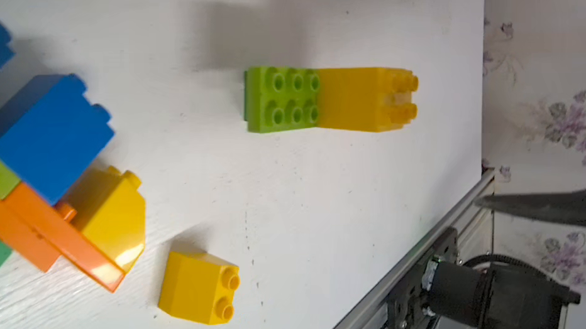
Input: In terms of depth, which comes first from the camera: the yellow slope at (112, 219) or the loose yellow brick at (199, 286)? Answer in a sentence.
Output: The yellow slope is closer.
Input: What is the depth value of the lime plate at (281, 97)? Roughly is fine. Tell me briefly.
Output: About 0.22 m.
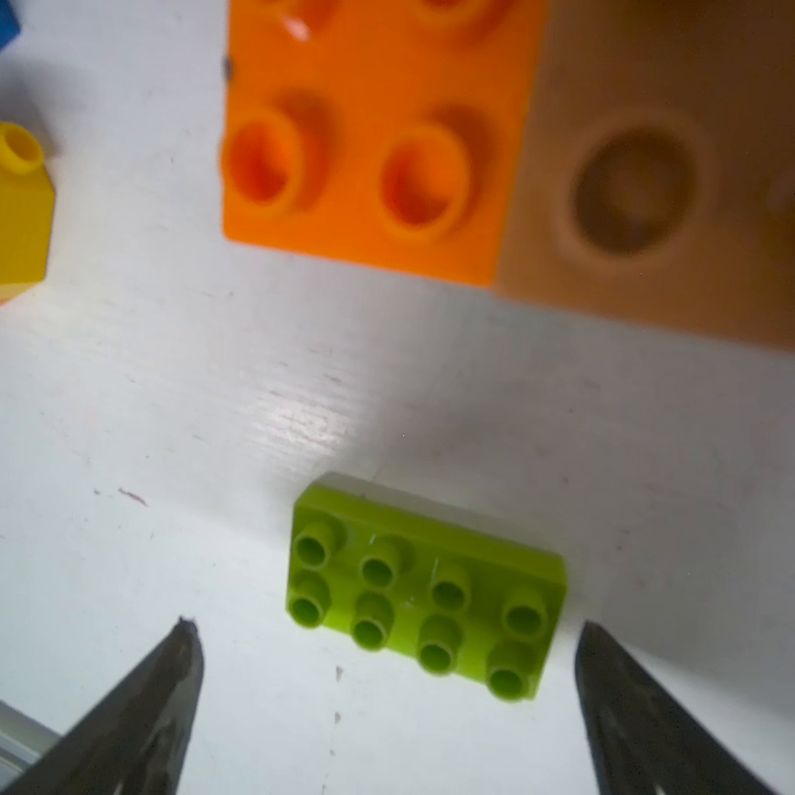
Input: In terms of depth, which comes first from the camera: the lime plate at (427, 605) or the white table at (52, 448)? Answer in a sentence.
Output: The lime plate is closer.
